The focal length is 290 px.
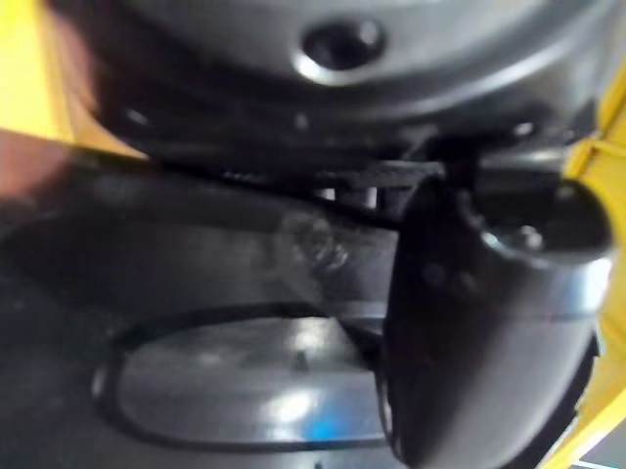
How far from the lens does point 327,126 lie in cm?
4.9

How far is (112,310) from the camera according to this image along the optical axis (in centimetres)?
7.9

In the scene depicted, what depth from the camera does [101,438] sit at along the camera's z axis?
0.284 feet

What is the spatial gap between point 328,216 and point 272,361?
1.93 inches

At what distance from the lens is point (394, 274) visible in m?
0.07

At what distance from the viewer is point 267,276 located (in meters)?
0.08

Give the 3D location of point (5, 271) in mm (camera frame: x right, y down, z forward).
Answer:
(-77, 5, 68)

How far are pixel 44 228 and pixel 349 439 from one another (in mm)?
118

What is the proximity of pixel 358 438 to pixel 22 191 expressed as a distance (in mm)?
128

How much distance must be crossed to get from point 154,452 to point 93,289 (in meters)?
0.06

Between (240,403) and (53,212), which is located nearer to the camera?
(53,212)

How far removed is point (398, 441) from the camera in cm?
7.9

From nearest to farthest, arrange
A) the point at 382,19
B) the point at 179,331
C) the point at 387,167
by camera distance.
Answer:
the point at 382,19
the point at 387,167
the point at 179,331

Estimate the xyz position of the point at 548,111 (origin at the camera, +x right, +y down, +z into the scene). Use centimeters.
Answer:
(3.6, -2.2, 4.7)

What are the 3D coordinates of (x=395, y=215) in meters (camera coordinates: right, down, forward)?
(0.021, -0.011, 0.090)

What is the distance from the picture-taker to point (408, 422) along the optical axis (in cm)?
7.4

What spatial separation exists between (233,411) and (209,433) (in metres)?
0.01

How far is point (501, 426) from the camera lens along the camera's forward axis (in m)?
0.06

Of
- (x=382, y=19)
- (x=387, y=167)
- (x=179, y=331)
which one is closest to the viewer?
(x=382, y=19)

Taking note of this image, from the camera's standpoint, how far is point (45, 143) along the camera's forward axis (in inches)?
2.60

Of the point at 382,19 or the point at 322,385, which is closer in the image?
the point at 382,19

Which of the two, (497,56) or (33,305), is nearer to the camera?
(497,56)

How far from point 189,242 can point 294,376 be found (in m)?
0.05
